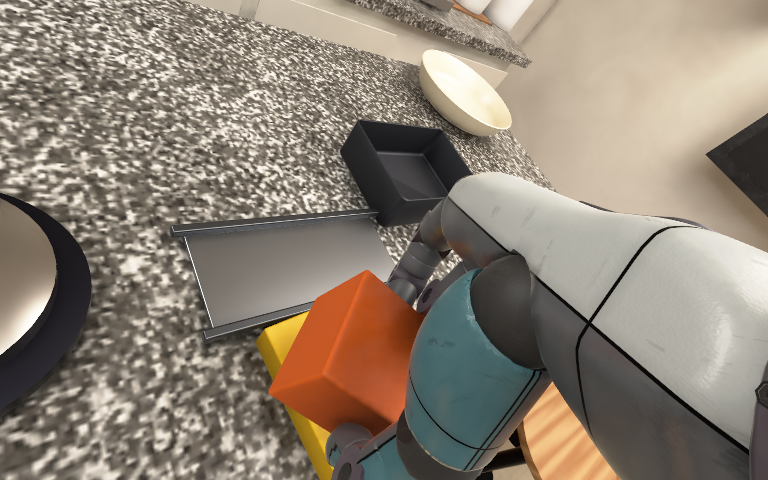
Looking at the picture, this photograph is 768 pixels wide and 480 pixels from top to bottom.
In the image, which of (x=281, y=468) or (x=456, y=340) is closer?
(x=456, y=340)

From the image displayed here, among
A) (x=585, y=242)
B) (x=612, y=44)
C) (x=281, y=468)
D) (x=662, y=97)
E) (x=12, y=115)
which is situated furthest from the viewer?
(x=612, y=44)

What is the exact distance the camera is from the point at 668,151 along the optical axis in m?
2.122

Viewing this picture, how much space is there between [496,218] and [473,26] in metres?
1.649

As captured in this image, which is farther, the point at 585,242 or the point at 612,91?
the point at 612,91

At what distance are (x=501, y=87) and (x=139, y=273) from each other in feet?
9.770

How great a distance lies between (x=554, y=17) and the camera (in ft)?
8.145

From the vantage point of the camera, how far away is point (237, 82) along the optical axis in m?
0.507

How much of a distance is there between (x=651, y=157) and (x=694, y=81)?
42.2 centimetres

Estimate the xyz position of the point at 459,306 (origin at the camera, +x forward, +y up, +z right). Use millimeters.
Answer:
(99, -18, 20)

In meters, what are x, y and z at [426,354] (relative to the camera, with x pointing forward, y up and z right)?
(0.106, -0.032, 0.012)

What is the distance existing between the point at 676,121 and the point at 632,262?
103.88 inches

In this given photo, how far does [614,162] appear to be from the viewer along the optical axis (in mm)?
2326

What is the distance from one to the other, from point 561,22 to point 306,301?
2850mm

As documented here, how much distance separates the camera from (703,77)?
197.6cm

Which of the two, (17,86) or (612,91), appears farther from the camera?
(612,91)

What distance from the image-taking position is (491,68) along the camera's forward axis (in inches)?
62.78

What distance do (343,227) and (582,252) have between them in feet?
1.237

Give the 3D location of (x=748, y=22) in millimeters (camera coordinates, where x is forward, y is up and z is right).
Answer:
(1831, 1065, 1784)

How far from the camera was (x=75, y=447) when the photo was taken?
230 millimetres

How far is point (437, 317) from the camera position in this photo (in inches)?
4.13

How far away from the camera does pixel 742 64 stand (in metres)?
1.863

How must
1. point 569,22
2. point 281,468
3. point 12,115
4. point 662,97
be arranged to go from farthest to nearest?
point 569,22 → point 662,97 → point 12,115 → point 281,468
